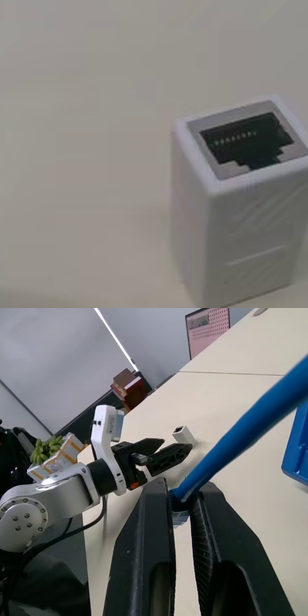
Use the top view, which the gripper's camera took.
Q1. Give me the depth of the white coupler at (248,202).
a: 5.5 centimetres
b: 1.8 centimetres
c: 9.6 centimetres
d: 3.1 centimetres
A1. c

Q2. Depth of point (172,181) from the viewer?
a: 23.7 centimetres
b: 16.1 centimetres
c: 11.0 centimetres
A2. c

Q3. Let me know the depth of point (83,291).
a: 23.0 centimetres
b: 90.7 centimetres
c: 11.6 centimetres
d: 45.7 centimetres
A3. c

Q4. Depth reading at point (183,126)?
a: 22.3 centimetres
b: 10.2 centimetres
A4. b

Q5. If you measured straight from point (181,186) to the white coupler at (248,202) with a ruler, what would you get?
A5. 1.3 centimetres

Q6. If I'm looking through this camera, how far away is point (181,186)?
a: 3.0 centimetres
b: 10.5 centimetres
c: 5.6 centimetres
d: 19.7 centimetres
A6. b

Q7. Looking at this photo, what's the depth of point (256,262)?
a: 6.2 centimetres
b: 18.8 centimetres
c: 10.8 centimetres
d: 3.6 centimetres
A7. c

